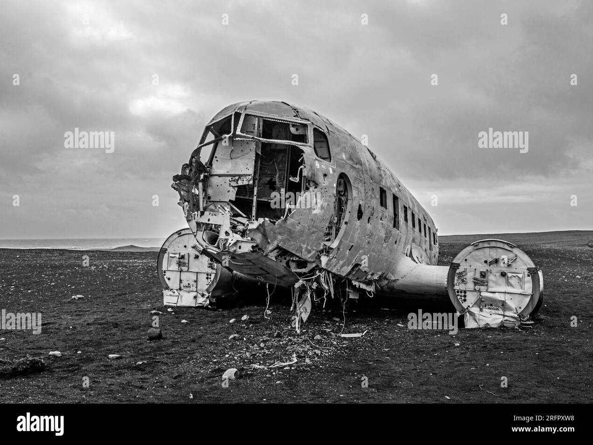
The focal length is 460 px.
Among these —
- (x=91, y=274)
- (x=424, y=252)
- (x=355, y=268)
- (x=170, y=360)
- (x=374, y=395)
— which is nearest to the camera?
(x=374, y=395)

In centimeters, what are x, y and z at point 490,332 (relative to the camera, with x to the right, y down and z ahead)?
(422, 238, 1002)

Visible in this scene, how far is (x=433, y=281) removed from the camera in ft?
38.1

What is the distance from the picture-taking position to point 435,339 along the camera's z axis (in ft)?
32.4

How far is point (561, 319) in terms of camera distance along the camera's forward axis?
11.6 meters

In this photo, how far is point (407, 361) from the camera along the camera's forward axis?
8442 mm

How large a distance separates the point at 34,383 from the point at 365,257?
6.70 meters

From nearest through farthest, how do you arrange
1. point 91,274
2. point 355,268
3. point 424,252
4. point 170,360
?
point 170,360, point 355,268, point 424,252, point 91,274

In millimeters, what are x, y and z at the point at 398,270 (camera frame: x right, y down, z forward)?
(2656, 1263, 12068)

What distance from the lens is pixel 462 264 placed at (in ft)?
35.0

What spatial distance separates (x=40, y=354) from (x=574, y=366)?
9409mm

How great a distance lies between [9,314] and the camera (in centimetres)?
1224

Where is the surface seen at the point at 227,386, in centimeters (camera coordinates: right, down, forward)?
(-104, 247, 696)

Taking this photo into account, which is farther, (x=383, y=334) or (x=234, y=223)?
(x=383, y=334)

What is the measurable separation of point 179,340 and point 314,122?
17.6ft

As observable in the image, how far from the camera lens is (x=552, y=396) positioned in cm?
641

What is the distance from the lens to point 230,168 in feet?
30.6

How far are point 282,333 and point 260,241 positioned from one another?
2588mm

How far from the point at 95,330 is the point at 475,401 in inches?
317

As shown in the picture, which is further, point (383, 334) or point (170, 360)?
point (383, 334)

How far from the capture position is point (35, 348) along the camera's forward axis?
879 cm
